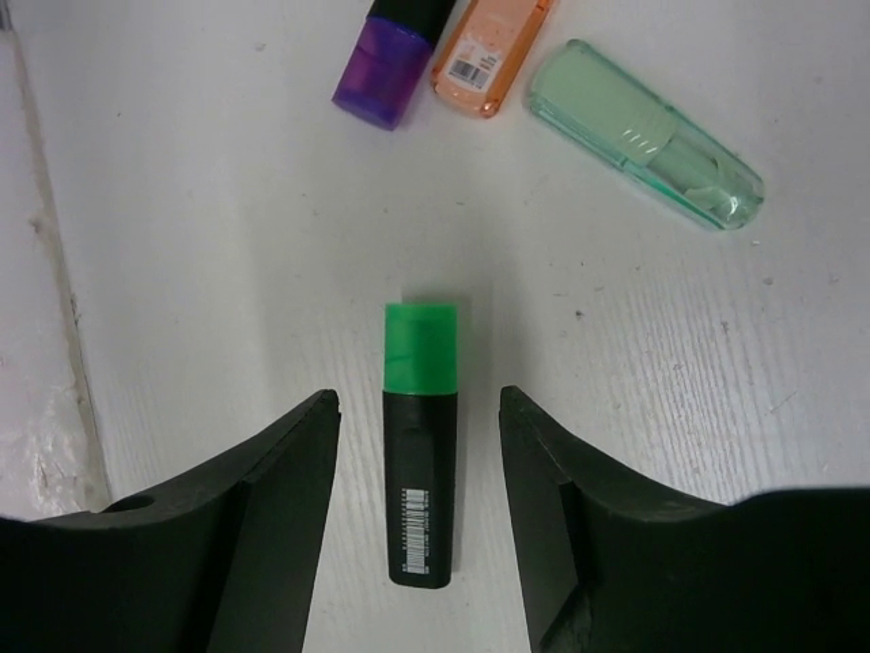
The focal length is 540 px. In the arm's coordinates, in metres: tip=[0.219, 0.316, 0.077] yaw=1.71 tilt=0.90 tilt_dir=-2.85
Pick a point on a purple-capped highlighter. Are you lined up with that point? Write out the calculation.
Purple-capped highlighter: pixel (403, 30)
Where the gripper would land if lowered straight down: (444, 386)
Error right in the picture ≈ -0.012 m
Error up in the picture ≈ 0.124 m
Picture right, in the arm's axes = (cos(yaw), sin(yaw)) = (cos(1.71), sin(1.71)) = (-0.139, 0.990)
Picture up, in the arm's axes = (-sin(yaw), cos(yaw)) = (-0.990, -0.139)
Move = error right × picture right + error up × picture up = -0.012 × (-0.139, 0.990) + 0.124 × (-0.990, -0.139) = (-0.121, -0.029) m
Goal = tip + move = (0.219, 0.316) + (-0.121, -0.029) = (0.098, 0.287) m
Length of the move = √((-0.121)² + (-0.029)²) = 0.124 m
Lined up (within 0.02 m)? 0.124 ≥ 0.02, so no
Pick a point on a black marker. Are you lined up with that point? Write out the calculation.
Black marker: pixel (422, 329)
Where the gripper would land if lowered straight down: (444, 386)
Error right in the picture ≈ -0.007 m
Error up in the picture ≈ 0.020 m
Picture right, in the arm's axes = (cos(yaw), sin(yaw)) = (cos(1.71), sin(1.71)) = (-0.139, 0.990)
Picture up, in the arm's axes = (-sin(yaw), cos(yaw)) = (-0.990, -0.139)
Move = error right × picture right + error up × picture up = -0.007 × (-0.139, 0.990) + 0.020 × (-0.990, -0.139) = (-0.019, -0.010) m
Goal = tip + move = (0.219, 0.316) + (-0.019, -0.010) = (0.200, 0.306) m
Length of the move = √((-0.019)² + (-0.010)²) = 0.021 m
Lined up (within 0.02 m)? 0.021 ≥ 0.02, so no
